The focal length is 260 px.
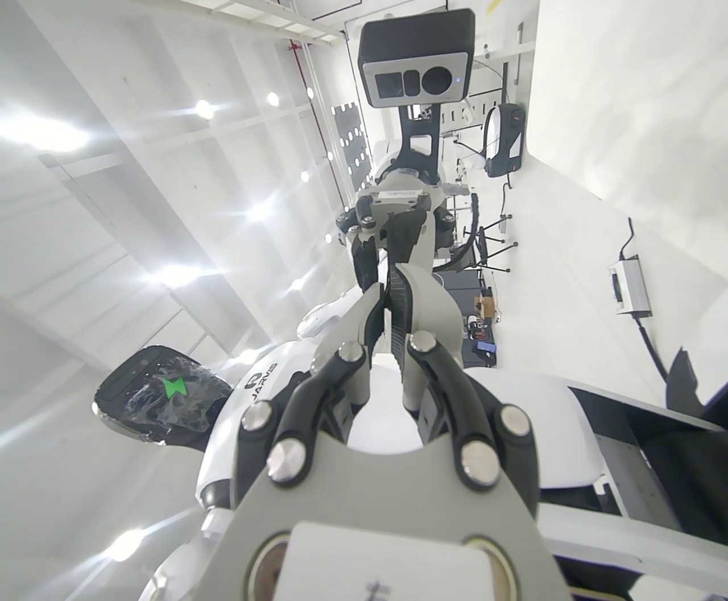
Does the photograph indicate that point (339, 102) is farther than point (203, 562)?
Yes

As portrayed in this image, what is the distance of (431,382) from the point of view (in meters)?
0.080

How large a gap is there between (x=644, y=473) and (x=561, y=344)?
1.902 metres

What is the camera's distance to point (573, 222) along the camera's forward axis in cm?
183.3

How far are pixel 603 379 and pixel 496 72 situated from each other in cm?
297.6

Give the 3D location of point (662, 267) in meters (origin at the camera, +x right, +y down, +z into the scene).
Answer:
(1.177, -0.059, 1.082)

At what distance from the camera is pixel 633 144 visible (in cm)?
26.7

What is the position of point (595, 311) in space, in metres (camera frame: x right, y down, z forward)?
(1.320, 0.192, 1.596)

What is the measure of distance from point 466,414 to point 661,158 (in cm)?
32.4

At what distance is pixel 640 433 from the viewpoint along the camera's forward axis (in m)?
0.482

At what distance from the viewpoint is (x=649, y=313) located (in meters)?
1.135

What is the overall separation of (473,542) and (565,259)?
236.9 cm

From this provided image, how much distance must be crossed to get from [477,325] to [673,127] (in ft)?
16.746

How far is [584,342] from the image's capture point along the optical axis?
1730 millimetres

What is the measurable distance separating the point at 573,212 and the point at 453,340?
2244mm

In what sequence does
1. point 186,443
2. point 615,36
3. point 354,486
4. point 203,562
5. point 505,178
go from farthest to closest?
point 505,178
point 186,443
point 203,562
point 615,36
point 354,486

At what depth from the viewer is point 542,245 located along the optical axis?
93.53 inches

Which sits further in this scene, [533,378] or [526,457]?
[533,378]

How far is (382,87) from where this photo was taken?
0.156m

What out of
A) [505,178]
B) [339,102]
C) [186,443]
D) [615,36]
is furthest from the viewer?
[339,102]

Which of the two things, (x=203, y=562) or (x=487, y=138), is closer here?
(x=203, y=562)

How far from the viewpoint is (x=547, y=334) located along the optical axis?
2.338m

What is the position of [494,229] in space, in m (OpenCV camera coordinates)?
(1.633, -0.781, 3.807)
